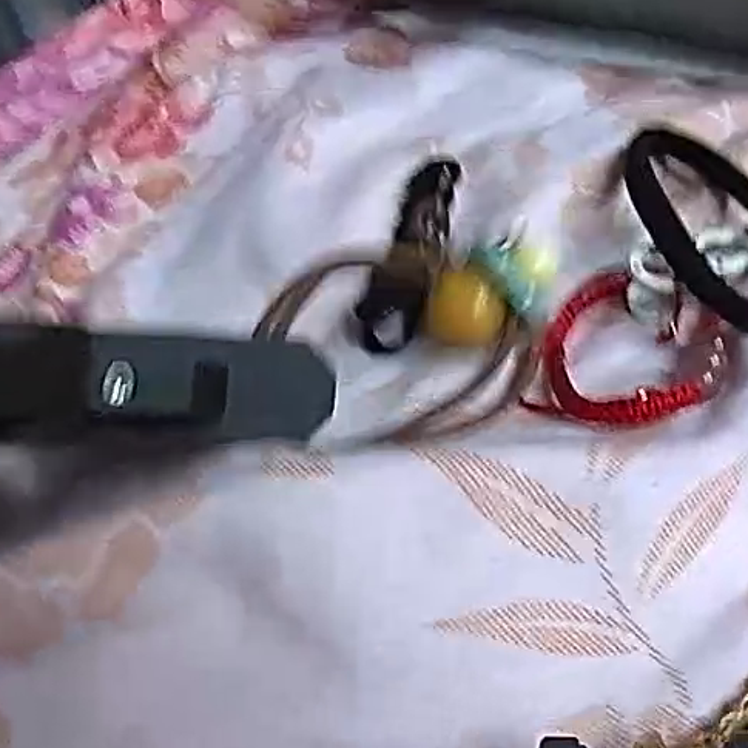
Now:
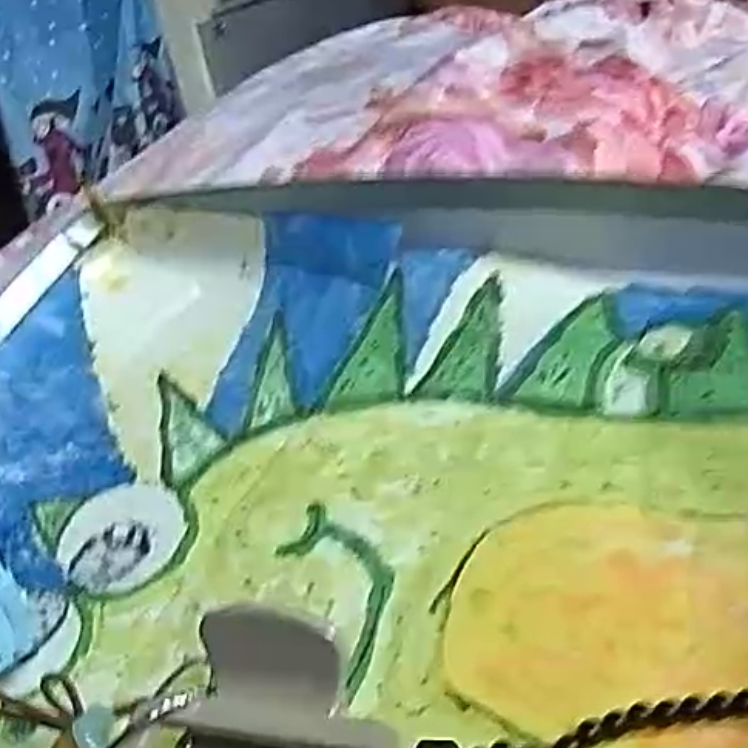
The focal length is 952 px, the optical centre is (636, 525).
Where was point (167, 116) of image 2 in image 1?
out of view
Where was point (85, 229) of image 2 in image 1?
out of view
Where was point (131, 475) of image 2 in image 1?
out of view
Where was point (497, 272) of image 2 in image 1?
out of view
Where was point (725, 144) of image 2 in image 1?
out of view
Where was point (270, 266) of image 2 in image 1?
out of view
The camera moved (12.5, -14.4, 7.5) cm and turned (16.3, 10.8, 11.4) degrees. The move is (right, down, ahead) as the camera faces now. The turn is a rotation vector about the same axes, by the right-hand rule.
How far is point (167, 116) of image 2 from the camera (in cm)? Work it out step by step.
Same point in image 1: out of view, so can't triangulate
Estimated depth ≈ 116.9 cm
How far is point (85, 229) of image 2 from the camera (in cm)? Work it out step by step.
Same point in image 1: out of view, so can't triangulate
Estimated depth ≈ 34.9 cm
